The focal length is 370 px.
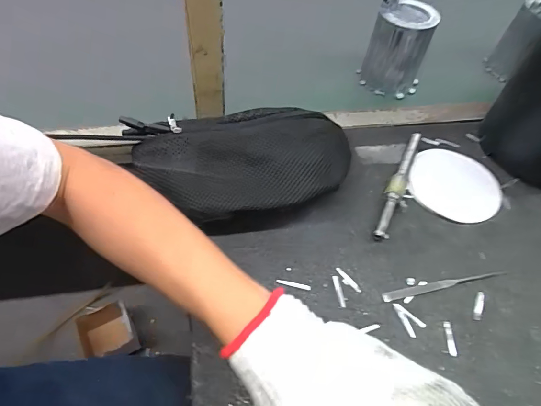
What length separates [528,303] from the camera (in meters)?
0.42

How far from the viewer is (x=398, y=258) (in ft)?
1.44

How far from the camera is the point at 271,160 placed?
0.43 metres

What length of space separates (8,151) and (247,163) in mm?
233

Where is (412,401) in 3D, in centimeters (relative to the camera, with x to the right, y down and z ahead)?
(9.3, 13.0, 23.9)

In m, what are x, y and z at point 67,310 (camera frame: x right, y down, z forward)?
(-0.637, 0.340, 1.139)

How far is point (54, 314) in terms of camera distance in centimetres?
112.8

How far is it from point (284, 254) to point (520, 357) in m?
0.27

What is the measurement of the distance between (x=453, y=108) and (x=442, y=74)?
18.4 cm

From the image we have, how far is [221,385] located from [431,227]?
312mm

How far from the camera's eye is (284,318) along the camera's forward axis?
0.892 feet

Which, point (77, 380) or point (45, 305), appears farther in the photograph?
point (45, 305)

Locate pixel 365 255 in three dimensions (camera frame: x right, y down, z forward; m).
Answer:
(0.111, 0.063, 0.439)

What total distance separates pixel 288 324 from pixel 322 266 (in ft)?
0.54

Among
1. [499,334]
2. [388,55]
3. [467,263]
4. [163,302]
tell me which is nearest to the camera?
[499,334]

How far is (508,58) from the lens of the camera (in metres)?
0.68

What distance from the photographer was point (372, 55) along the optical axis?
0.60 m

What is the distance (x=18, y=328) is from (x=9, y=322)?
3.6 centimetres

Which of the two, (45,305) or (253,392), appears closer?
(253,392)

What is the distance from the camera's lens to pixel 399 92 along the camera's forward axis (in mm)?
630

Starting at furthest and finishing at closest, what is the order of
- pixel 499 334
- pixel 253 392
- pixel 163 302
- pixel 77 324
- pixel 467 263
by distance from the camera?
pixel 163 302, pixel 77 324, pixel 467 263, pixel 499 334, pixel 253 392

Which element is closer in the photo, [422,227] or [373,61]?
[422,227]

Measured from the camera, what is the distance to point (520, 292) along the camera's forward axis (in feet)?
1.40
